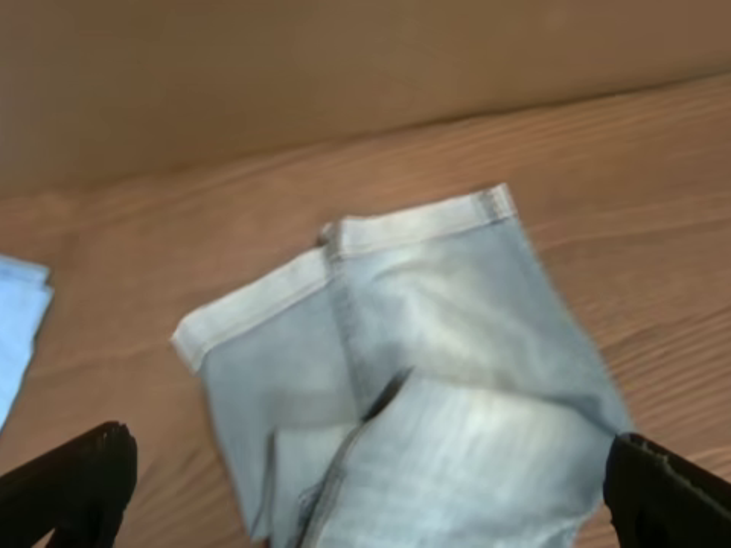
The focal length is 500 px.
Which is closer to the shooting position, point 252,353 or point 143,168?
point 252,353

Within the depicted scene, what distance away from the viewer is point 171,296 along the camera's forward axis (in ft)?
1.419

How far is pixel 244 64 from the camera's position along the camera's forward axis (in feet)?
1.156

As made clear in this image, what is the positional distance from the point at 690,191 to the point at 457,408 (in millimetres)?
359

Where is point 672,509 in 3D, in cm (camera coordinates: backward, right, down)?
(-7.5, 4.7, 3.6)

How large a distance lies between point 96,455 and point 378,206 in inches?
16.30

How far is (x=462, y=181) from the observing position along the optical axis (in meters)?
0.500

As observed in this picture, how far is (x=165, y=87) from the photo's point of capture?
35.4 centimetres

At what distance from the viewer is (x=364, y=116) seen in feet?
1.540

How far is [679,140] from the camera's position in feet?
1.801

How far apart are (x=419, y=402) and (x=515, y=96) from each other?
0.327 metres

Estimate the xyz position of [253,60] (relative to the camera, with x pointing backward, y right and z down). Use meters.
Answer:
(-0.349, -0.079, -0.151)

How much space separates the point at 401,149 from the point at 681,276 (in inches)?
12.37

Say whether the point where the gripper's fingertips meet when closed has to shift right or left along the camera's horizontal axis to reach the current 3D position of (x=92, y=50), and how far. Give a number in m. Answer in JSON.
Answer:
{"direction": "left", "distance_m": 0.167}

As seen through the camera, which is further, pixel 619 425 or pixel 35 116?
pixel 619 425

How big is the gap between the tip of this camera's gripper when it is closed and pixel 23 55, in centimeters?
32.7

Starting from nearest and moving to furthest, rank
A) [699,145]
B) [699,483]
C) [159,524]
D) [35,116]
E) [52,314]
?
[699,483]
[35,116]
[159,524]
[52,314]
[699,145]

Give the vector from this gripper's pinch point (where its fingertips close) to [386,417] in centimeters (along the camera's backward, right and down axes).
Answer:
(-32.7, 1.7, 8.9)

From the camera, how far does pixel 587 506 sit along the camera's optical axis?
1.352 feet

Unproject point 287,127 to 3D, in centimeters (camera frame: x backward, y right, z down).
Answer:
(-45.1, -7.1, -13.3)

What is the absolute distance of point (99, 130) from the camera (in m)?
0.382

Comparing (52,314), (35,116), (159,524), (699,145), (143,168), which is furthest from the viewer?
(699,145)

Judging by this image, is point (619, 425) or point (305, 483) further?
point (619, 425)

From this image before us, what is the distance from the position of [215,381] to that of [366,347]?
0.130 metres

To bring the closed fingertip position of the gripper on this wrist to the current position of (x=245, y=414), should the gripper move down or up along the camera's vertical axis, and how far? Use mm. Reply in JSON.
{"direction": "down", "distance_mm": 82}

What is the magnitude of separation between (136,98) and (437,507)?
393 mm

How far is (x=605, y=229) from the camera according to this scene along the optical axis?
0.503 metres
